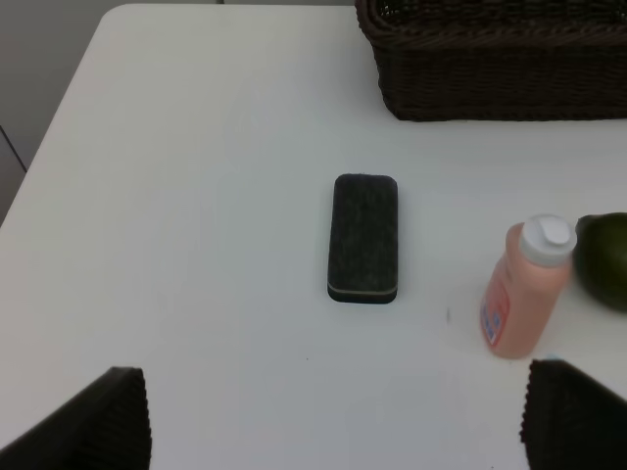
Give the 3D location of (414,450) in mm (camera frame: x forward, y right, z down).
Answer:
(311, 53, 114)

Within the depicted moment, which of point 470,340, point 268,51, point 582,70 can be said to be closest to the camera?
point 470,340

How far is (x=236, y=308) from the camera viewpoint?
1.201ft

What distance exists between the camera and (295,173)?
43.0 centimetres

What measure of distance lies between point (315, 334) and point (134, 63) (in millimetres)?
302

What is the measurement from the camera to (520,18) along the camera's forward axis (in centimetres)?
52.4

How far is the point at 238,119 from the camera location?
1.529ft

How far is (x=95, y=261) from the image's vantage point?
1.284 feet

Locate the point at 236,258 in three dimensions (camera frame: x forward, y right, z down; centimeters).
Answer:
(38.9, -5.0, 1.7)

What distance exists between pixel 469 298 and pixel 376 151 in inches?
5.30

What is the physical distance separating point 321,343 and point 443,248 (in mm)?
103

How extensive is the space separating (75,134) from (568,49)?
0.360m

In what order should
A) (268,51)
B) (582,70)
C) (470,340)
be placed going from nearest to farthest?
(470,340) → (582,70) → (268,51)

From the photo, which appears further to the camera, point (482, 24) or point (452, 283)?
point (482, 24)

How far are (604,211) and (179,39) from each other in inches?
14.65

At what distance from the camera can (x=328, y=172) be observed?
43.0cm

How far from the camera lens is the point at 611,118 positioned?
1.470ft

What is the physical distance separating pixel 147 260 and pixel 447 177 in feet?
0.700

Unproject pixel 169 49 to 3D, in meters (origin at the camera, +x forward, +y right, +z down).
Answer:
(0.523, -0.124, -0.159)

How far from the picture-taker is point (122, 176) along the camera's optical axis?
436 mm

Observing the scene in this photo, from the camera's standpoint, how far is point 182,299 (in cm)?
37.2

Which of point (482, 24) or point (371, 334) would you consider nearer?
point (371, 334)

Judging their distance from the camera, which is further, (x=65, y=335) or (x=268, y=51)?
(x=268, y=51)
